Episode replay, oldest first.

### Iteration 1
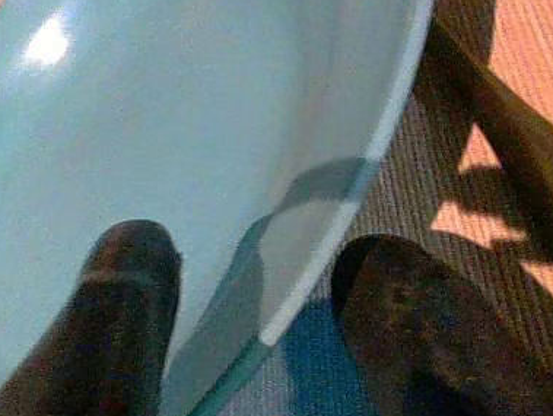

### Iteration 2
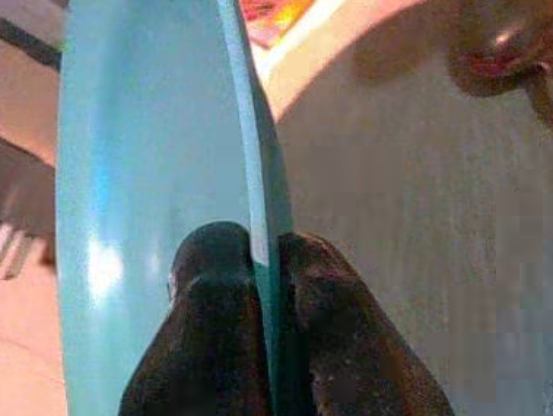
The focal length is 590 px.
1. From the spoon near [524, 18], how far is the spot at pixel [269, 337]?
~18.0 cm
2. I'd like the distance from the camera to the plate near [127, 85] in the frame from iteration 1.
~19.7 cm
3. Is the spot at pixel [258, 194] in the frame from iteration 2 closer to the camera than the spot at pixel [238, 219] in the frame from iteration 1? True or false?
true
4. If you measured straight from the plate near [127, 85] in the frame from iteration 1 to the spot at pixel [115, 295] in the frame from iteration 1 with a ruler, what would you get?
~13.5 cm
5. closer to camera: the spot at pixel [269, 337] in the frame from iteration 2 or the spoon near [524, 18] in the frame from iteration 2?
the spot at pixel [269, 337] in the frame from iteration 2
